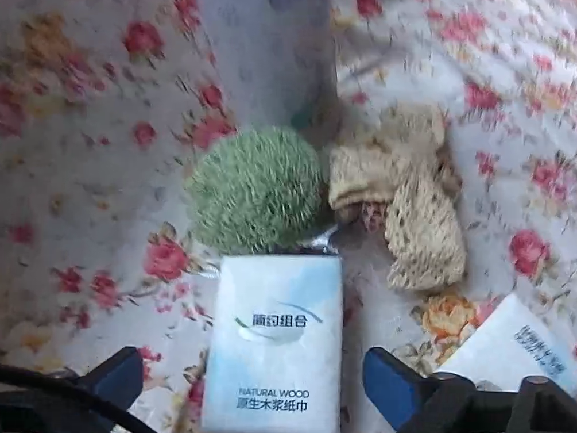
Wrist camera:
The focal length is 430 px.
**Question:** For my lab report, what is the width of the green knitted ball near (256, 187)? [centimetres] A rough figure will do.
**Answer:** 5 centimetres.

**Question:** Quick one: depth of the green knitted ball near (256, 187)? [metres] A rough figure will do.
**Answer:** 0.16 metres.

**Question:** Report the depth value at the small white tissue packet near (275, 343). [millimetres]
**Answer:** 151 millimetres.

